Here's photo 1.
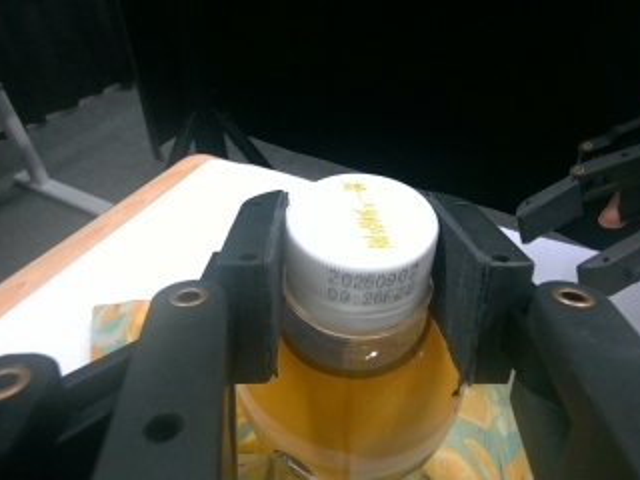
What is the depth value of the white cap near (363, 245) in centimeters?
Approx. 9.0 centimetres.

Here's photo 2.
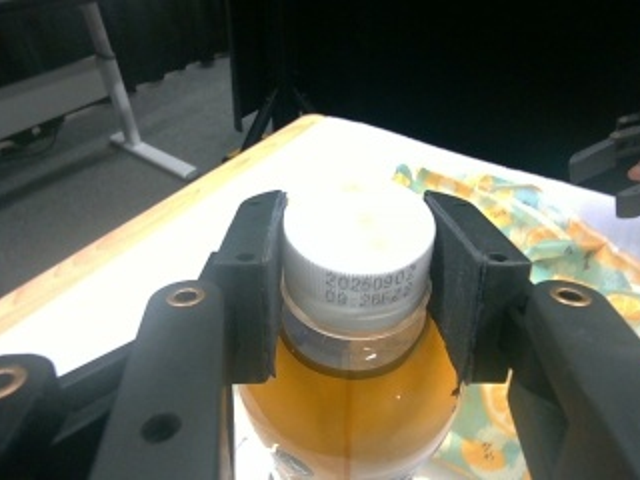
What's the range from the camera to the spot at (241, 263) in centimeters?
Approx. 7.8 centimetres.

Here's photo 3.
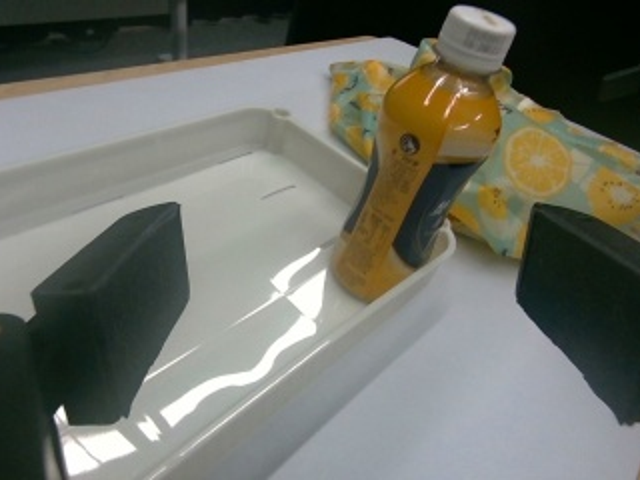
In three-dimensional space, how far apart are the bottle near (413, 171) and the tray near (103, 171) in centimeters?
Approx. 20.8 centimetres.

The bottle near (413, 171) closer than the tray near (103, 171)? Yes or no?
Yes.

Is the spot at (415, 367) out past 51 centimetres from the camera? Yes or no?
No.

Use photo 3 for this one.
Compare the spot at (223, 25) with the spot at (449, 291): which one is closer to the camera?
The spot at (449, 291).

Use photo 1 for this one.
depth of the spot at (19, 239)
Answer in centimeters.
Approx. 144.7 centimetres.

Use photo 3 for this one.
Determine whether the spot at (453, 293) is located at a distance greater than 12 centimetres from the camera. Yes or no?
Yes.

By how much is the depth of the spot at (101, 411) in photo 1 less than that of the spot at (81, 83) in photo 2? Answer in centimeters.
152.8 centimetres.

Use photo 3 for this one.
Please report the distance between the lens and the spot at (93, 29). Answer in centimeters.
Approx. 194.7 centimetres.

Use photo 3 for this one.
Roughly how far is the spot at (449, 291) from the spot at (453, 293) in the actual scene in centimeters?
Approx. 0.3 centimetres.

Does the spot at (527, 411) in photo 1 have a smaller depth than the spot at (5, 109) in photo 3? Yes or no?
Yes.

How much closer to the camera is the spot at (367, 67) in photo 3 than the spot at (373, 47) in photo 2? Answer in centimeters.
87.7 centimetres.

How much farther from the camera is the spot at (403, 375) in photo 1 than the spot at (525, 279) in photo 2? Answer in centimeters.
2.0 centimetres.

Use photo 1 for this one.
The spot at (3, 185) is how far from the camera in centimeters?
Approx. 169.1 centimetres.

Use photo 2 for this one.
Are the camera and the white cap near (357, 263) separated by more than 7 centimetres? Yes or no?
Yes.

